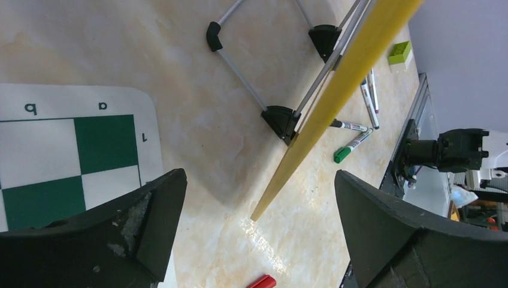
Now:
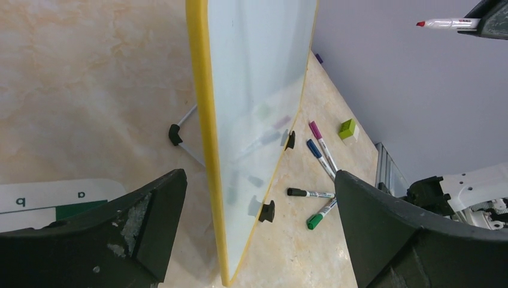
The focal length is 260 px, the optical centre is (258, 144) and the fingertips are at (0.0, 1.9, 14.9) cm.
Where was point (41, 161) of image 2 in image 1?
[49, 57]
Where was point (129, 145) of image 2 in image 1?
[159, 45]
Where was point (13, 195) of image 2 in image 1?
[20, 98]
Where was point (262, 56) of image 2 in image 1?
out of view
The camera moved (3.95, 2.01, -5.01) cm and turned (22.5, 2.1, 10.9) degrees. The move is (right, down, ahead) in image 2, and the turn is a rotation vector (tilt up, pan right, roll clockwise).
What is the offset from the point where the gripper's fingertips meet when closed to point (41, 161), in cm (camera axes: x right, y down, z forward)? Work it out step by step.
In image 1: (49, 57)
Lens distortion: small
Corrected for the turn = (49, 57) rotated by (-22.5, -2.1, -10.9) degrees = (35, 202)
Shift in y = 202 - 161 = 41 px
Pixels from centre = 202 - 144 = 58 px
Depth = (focal length * move down - pixels from centre * move ahead) / shift = (260 * 2.01 - 58 * (-5.01)) / 41 = (522.6 - (-290.58)) / 41 = 813.18 / 41 = 19.8 cm
Right of the camera: about -16.8 cm
Down from the camera: about 1.4 cm
From the fingertips = (right, down, depth) - fingertips = (-16.8, 1.4, 19.8) - (0.0, 1.9, 14.9) = (-16.8, -0.5, 4.9) cm
Between the fingers? no
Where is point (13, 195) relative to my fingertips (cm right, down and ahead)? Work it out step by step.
In image 1: (20, 98)
Lens distortion: small
Corrected for the turn = (20, 98) rotated by (-22.5, -2.1, -10.9) degrees = (-4, 252)
Shift in y = 252 - 195 = 57 px
Pixels from centre = 252 - 144 = 108 px
Depth = (focal length * move down - pixels from centre * move ahead) / shift = (260 * 2.01 - 108 * (-5.01)) / 57 = (522.6 - (-541.08)) / 57 = 1063.68 / 57 = 18.7 cm
Right of the camera: about -17.9 cm
Down from the camera: about 3.7 cm
From the fingertips = (right, down, depth) - fingertips = (-17.9, 3.7, 18.7) - (0.0, 1.9, 14.9) = (-17.9, 1.8, 3.8) cm
Between the fingers? no
